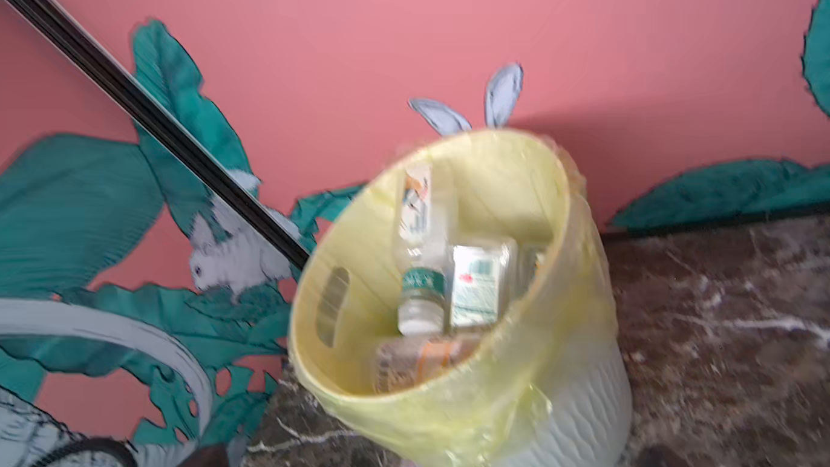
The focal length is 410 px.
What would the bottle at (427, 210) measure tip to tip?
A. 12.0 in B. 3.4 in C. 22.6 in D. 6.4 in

D

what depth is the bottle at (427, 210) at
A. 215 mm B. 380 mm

B

